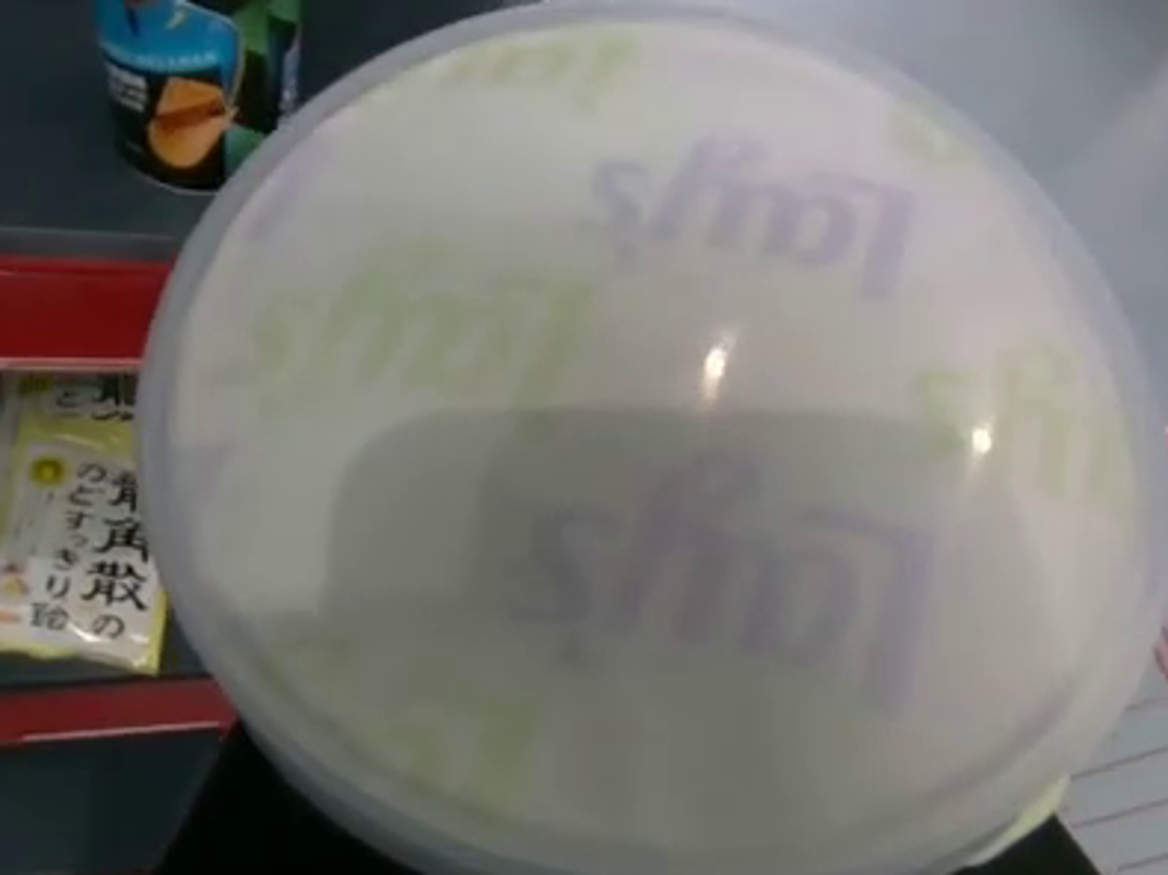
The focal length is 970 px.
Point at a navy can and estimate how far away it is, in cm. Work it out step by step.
Position in the image: (196, 42)
Edges: (107, 88), (294, 88)
Size in the image = 294 − 107 = 187 px
Physical size ≈ 5.9 cm
Depth = focal length × physical size / size in the image = 970 × 5.9 / 187 = 30.6 cm
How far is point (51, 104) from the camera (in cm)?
34.7
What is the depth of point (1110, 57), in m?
2.35
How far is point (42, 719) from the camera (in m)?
0.67
